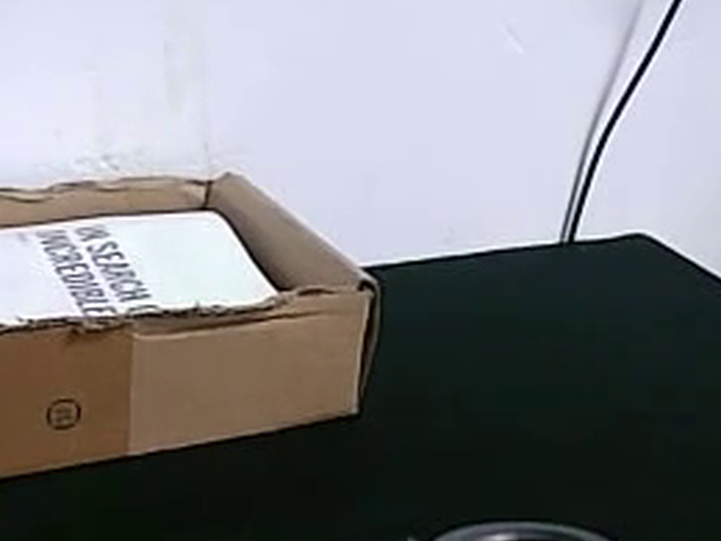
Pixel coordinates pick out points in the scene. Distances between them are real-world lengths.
The point at (x=719, y=79) and the point at (x=611, y=1) are 101 mm apart.
Seen from the camera, the point at (x=214, y=342) lies at a depth of 418 mm.
For the point at (x=719, y=79) versus the point at (x=170, y=464), the deeper object is the point at (x=719, y=79).
Out of the point at (x=711, y=165) and the point at (x=314, y=267), the one further from the camera is the point at (x=711, y=165).
The 3D distance between the point at (x=716, y=126) and the point at (x=170, y=464) comes to 402 mm.
Relative to the camera, the point at (x=716, y=126) sits at a depth of 690 mm.
